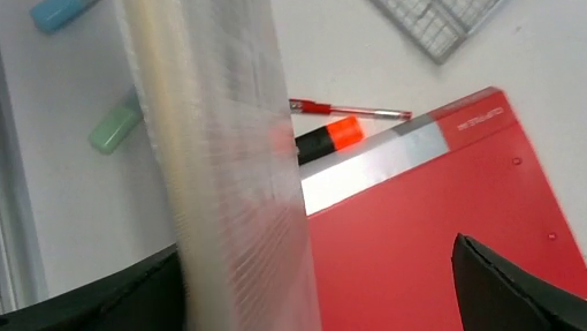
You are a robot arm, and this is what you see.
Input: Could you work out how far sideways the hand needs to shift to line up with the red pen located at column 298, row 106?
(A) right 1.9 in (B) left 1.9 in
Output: B
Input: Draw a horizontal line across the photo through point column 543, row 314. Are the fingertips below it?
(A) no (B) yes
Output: A
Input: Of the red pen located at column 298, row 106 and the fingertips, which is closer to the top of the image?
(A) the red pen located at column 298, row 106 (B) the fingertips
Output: A
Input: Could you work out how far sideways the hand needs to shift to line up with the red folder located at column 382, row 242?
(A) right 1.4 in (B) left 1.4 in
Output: A
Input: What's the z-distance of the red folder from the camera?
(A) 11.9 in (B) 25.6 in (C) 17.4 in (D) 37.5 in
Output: C
